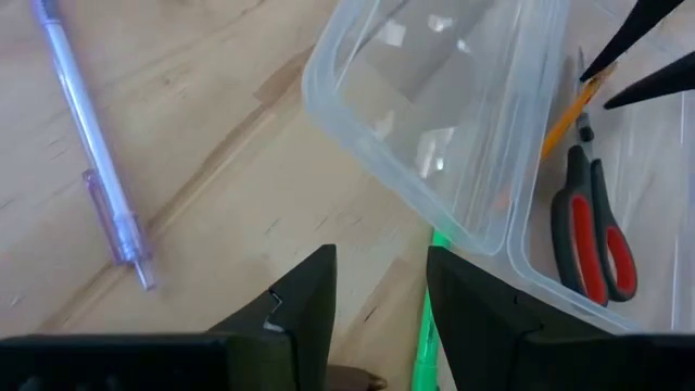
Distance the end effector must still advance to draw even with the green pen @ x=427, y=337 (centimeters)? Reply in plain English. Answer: Approximately 4.7 centimetres.
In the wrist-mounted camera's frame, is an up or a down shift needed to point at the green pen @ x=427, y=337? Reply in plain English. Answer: Camera frame says down.
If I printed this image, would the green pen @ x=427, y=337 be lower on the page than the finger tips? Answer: Yes.
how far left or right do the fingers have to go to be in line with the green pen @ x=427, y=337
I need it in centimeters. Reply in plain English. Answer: Should be 2.9 centimetres to the right.
